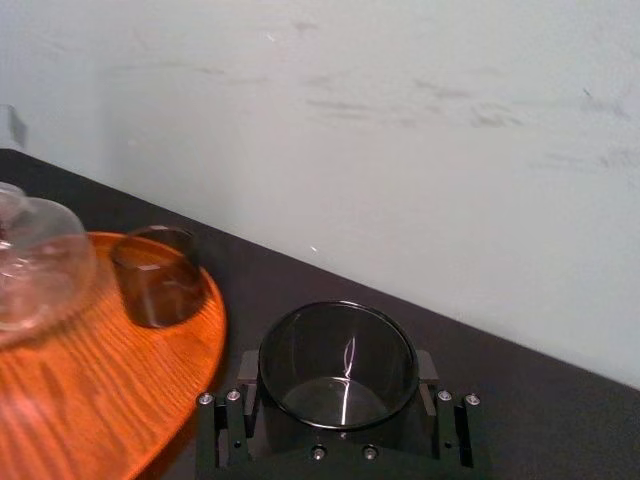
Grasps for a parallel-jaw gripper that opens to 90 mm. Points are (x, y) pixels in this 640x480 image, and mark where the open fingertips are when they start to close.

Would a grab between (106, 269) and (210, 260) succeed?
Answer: Yes

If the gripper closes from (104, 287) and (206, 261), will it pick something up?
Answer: Yes

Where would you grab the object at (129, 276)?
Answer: [[101, 285], [212, 265]]

